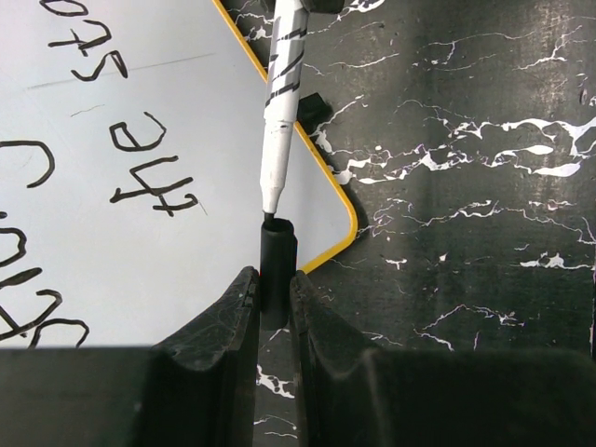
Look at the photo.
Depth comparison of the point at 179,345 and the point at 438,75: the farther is the point at 438,75.
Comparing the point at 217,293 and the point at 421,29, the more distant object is the point at 421,29.
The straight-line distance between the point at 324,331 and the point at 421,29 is 28.5 centimeters.
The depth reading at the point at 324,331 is 8.4 centimeters.
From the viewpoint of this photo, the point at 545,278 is 29.0 centimeters away.
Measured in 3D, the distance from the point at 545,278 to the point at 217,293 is 22.9 centimeters.
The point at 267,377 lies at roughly 37.2 centimeters from the camera.
